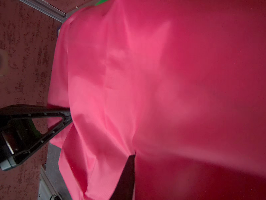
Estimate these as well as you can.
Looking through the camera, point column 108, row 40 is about 9.5 cm away.
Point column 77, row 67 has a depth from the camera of 12.4 cm.
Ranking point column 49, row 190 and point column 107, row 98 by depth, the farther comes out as point column 49, row 190.
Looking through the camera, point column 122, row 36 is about 8.3 cm away.
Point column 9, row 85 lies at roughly 49.7 cm from the camera.
